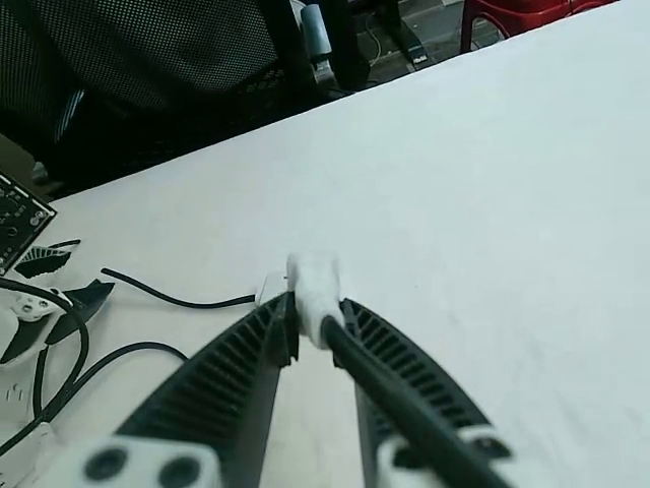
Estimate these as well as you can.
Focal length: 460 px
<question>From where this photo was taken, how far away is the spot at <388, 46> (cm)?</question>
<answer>The depth is 107.0 cm.</answer>
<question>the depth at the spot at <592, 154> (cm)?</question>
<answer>29.9 cm from the camera.</answer>
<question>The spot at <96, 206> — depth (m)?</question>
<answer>It's about 0.410 m away.</answer>
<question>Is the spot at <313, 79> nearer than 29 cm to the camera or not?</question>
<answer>No</answer>
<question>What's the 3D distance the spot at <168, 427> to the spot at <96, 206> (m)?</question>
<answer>Best guess: 0.374 m.</answer>
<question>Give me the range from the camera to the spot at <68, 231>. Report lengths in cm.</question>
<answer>40.2 cm from the camera.</answer>
